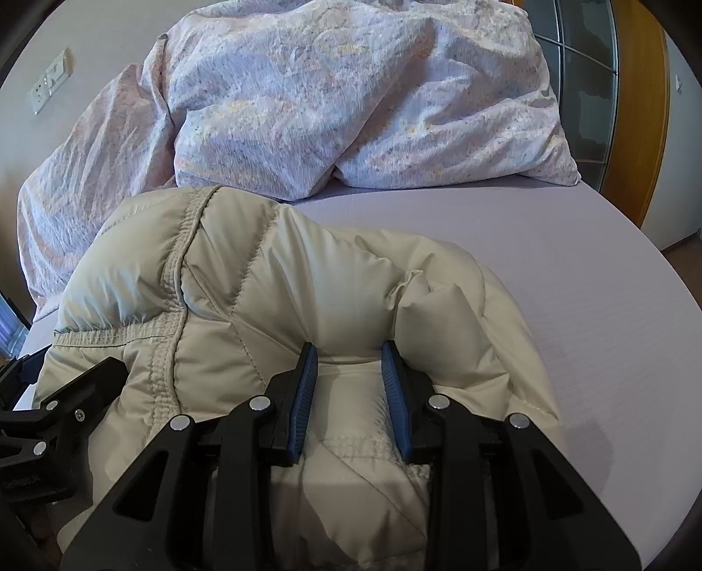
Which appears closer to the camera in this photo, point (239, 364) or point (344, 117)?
point (239, 364)

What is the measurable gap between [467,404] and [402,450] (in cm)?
3.7

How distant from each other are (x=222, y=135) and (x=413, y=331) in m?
0.307

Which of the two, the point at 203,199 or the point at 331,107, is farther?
the point at 331,107

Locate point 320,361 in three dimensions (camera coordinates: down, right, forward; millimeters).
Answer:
(35, -15, 121)

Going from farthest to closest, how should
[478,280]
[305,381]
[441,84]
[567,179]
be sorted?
[567,179] > [441,84] > [478,280] > [305,381]

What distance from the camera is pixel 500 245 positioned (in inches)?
8.73

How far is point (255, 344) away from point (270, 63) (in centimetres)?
30.0

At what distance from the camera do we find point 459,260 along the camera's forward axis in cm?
14.9

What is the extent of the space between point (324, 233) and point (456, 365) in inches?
3.23

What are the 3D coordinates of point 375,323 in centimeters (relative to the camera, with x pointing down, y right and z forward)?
(1.6, 0.9, 11.4)

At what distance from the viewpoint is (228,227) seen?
12.0cm

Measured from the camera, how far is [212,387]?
0.311 ft

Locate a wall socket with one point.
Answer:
(50,81)

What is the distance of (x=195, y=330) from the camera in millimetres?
103

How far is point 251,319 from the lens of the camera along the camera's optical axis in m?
0.114

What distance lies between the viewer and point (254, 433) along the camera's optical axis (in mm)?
62

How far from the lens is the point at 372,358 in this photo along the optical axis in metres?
0.119
